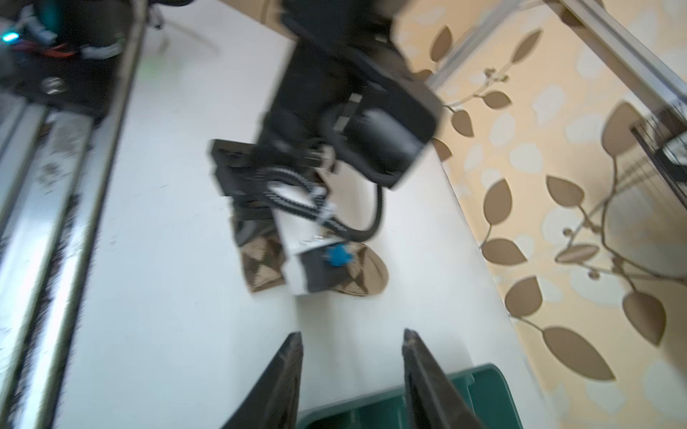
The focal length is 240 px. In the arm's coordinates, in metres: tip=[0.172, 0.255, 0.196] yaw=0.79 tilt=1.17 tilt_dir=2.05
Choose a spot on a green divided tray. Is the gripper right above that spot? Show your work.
Green divided tray: at (375, 412)
Spot straight below the gripper: (226, 370)
Error right in the image ≈ 0.169 m
Error up in the image ≈ -0.035 m
Image right, in the arm's axes = (cos(yaw), sin(yaw)) = (cos(0.79), sin(0.79)) = (0.704, 0.710)
Image up, in the arm's axes = (-sin(yaw), cos(yaw)) = (-0.710, 0.704)
Move = error right × image right + error up × image up = 0.169 × (0.704, 0.710) + (-0.035) × (-0.710, 0.704) = (0.144, 0.095) m
Target = tip + move = (0.172, 0.255) + (0.144, 0.095) = (0.316, 0.350) m
Length of the move = √(0.144² + 0.095²) = 0.173 m
Lined up (within 0.02 m)? 0.173 ≥ 0.02, so no
